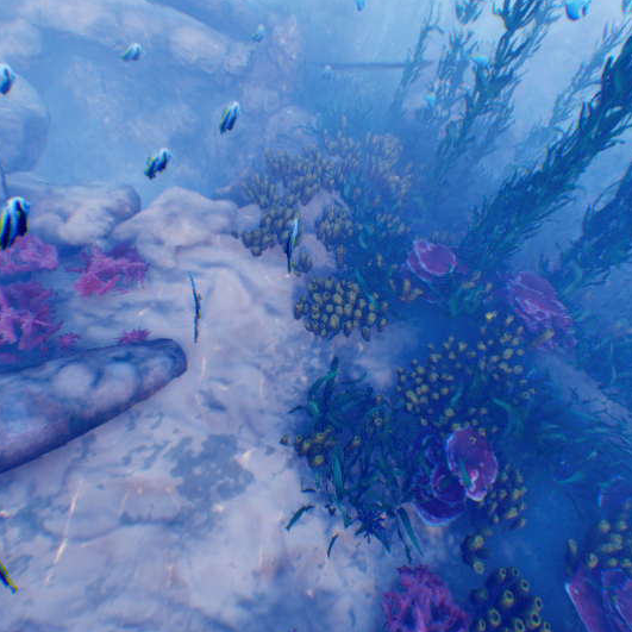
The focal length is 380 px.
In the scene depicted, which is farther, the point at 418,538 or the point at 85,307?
the point at 85,307

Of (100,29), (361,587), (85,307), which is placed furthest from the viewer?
(100,29)

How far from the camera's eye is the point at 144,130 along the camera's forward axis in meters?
15.7

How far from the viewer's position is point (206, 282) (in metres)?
7.96

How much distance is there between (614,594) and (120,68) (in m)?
20.6

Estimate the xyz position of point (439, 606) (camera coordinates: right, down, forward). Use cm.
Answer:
(177, 410, 550)

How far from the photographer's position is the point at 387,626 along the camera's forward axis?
208 inches

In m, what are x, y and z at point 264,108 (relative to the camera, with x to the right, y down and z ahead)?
(-1.86, -7.70, 13.91)

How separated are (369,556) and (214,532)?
7.67 ft

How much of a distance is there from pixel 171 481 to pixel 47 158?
15489mm

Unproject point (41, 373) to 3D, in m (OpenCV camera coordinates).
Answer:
(-3.96, 0.81, 5.76)

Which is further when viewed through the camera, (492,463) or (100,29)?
(100,29)

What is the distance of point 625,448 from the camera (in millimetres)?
6772

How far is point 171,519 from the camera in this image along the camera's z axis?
221 inches

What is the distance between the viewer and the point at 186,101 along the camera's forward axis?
625 inches

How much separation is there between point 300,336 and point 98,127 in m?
14.1

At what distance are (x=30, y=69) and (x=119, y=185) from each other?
840cm

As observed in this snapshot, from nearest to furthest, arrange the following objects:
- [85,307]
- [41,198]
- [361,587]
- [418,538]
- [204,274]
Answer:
[361,587], [418,538], [85,307], [204,274], [41,198]

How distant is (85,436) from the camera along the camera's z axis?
5.98 metres

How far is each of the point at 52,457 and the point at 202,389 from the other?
7.25ft

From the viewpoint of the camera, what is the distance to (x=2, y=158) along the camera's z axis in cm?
1046

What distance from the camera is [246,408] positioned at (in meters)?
6.86

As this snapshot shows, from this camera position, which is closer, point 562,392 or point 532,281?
point 562,392
